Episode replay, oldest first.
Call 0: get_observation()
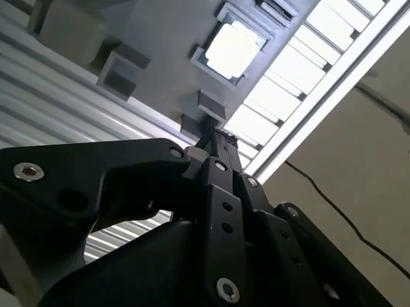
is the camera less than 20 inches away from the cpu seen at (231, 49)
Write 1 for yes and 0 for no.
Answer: 1
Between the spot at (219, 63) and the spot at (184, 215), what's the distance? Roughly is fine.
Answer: 9 inches
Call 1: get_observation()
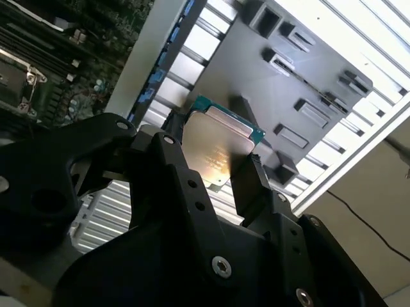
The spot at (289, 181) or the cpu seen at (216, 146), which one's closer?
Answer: the cpu seen at (216, 146)
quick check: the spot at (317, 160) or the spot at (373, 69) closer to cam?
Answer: the spot at (373, 69)
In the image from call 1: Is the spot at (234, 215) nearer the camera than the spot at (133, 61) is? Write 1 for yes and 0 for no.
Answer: 0
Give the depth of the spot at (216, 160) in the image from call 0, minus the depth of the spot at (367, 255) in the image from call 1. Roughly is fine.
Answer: -71 inches
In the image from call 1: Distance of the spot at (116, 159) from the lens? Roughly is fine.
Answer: 4 inches
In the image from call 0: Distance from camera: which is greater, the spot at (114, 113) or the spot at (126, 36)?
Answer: the spot at (114, 113)
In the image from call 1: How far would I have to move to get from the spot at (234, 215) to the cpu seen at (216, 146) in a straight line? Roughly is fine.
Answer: 15 inches
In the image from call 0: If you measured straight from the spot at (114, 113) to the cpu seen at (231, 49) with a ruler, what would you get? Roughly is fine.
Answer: 6 inches
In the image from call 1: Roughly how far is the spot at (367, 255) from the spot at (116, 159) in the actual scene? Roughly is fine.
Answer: 94 inches
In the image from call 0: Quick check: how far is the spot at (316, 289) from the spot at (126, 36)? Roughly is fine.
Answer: 11 inches
